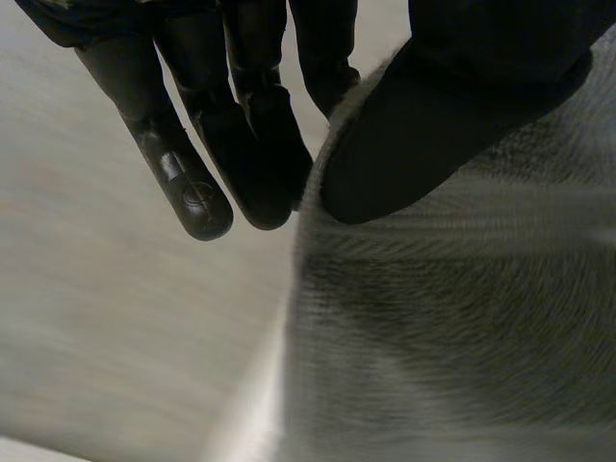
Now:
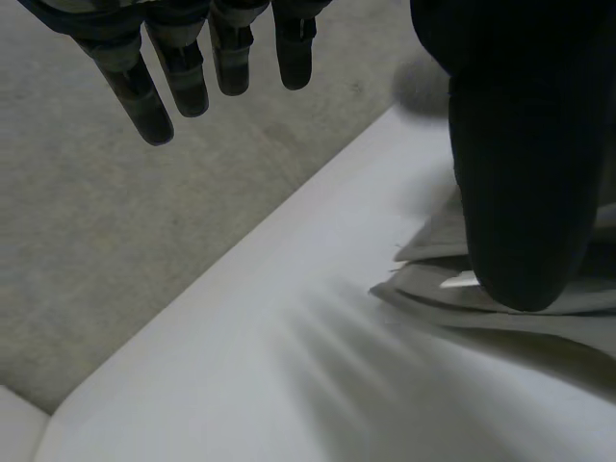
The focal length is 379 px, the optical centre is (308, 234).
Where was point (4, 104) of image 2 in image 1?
[47, 196]
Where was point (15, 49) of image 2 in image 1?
[39, 135]
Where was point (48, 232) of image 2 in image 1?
[131, 309]
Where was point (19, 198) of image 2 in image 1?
[92, 286]
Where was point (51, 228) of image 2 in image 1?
[132, 305]
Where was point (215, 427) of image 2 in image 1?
out of view
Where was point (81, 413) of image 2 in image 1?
out of view
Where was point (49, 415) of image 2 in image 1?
out of view
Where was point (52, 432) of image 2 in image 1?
out of view
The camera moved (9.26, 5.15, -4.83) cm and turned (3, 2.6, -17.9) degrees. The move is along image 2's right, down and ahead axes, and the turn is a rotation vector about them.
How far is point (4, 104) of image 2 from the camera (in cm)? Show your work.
Same point in image 1: (47, 196)
Lens distortion: small
Corrected for the turn = (47, 196) rotated by (-3, -2.6, 17.9) degrees = (46, 132)
Disparity in x = 46 - 4 = 42 px
Pixels from centre = 46 - 308 = -262 px
Depth = (focal length × move right - pixels from centre × move ahead) / disparity = (379 × 9.26 - (-262) × (-4.83)) / 42 = (3509.54 - 1265.46) / 42 = 2244.08 / 42 = 53.4 cm
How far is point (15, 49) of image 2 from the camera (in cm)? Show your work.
Same point in image 1: (39, 135)
Lens distortion: small
Corrected for the turn = (39, 135) rotated by (-3, -2.6, 17.9) degrees = (59, 72)
Disparity in x = 59 - 15 = 44 px
Pixels from centre = 59 - 308 = -249 px
Depth = (focal length × move right - pixels from centre × move ahead) / disparity = (379 × 9.26 - (-249) × (-4.83)) / 44 = (3509.54 - 1202.67) / 44 = 2306.87 / 44 = 52.4 cm
